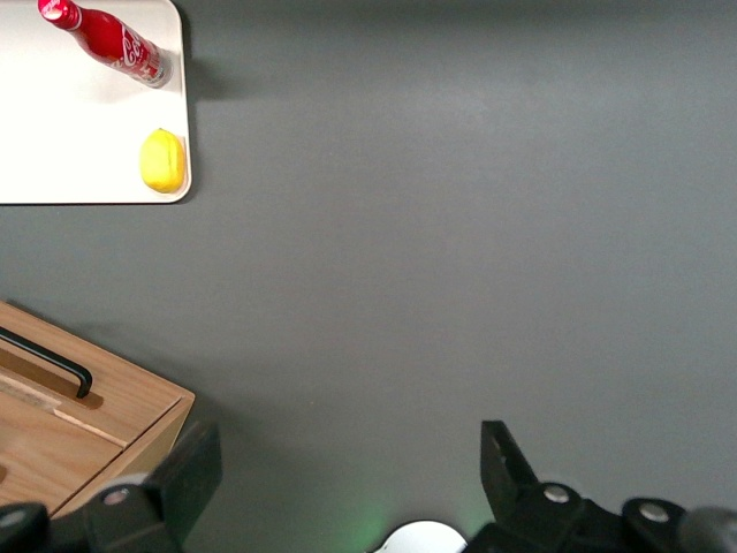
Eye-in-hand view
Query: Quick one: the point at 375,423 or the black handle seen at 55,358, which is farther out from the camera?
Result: The point at 375,423
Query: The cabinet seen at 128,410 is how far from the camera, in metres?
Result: Approximately 0.565 m
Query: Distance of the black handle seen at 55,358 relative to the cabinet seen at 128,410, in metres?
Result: Approximately 0.106 m
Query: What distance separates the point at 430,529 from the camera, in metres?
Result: Approximately 0.705 m
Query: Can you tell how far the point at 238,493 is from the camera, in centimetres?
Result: Approximately 70.4 cm
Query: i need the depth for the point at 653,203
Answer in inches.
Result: Approximately 25.4 in
